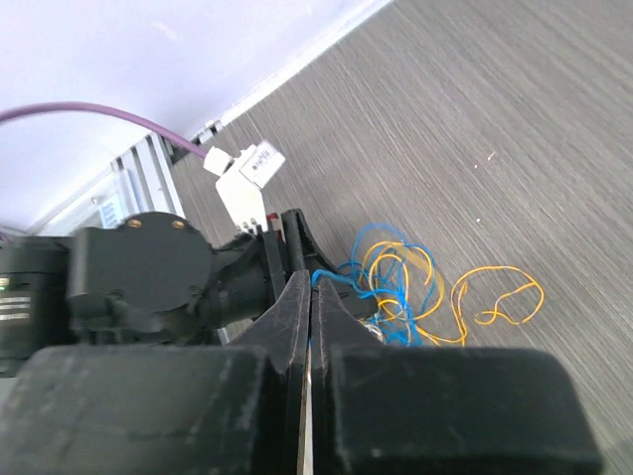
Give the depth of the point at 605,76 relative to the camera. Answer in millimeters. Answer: 353 millimeters
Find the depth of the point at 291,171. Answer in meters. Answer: 0.459 meters
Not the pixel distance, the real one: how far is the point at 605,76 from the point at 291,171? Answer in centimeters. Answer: 32.2 centimeters
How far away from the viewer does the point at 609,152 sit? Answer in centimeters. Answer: 33.5 centimeters
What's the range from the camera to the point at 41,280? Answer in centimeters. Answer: 23.7 centimeters
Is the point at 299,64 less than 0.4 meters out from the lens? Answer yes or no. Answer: No
